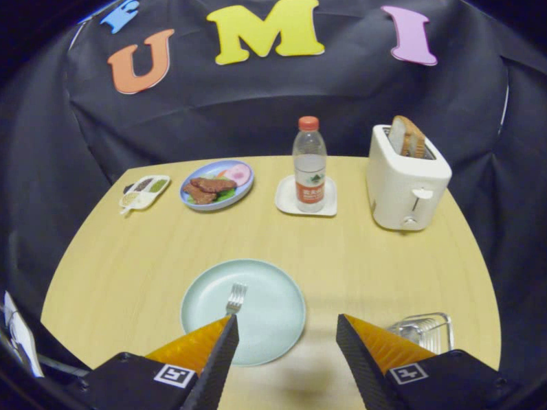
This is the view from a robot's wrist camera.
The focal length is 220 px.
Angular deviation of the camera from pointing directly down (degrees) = 45
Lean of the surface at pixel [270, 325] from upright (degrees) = 88
